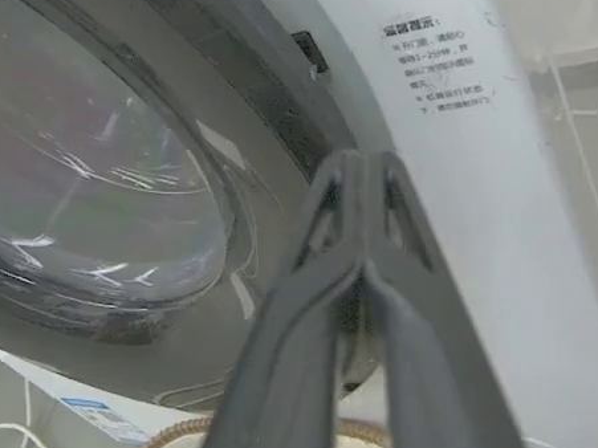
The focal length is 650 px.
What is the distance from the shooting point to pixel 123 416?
0.74 m

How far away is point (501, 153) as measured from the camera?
10.71 inches

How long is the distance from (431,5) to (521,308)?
19.4 cm

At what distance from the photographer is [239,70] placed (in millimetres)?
209

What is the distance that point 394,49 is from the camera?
24.8cm

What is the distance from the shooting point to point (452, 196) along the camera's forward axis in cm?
30.4

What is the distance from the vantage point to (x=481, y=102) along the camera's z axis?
25.4 centimetres

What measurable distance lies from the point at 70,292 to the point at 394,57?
35.3 cm

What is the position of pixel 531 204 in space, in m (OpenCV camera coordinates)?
(0.106, -0.009, 0.291)

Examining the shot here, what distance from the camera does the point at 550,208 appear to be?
28.9 cm

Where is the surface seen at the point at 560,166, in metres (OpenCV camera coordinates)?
(0.113, -0.025, 0.273)

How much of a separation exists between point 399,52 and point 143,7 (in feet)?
0.33

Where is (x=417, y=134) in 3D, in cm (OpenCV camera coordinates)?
(5.2, -3.9, 27.9)

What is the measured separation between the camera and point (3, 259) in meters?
0.52

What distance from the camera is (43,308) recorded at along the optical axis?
0.52m
